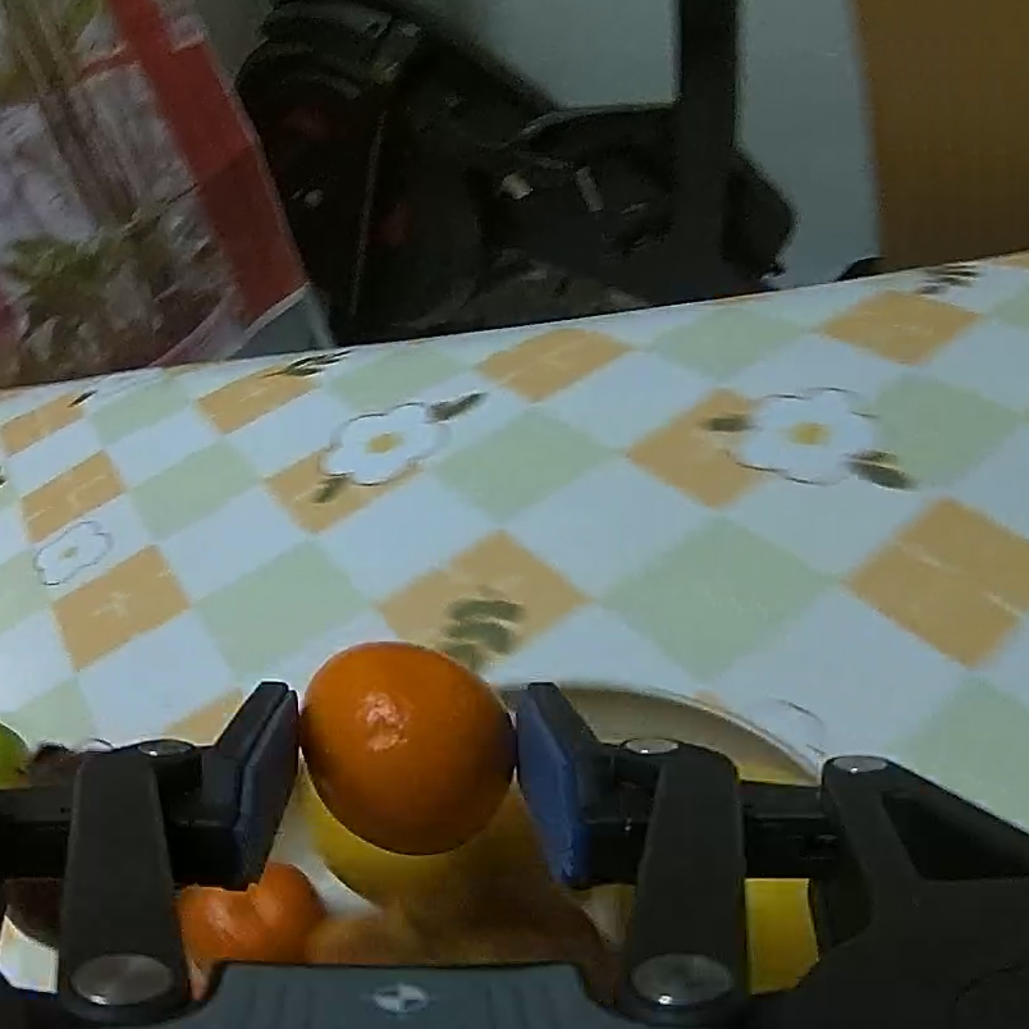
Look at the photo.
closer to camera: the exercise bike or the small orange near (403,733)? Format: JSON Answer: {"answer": "small orange"}
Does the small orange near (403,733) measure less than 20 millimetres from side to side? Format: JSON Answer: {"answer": false}
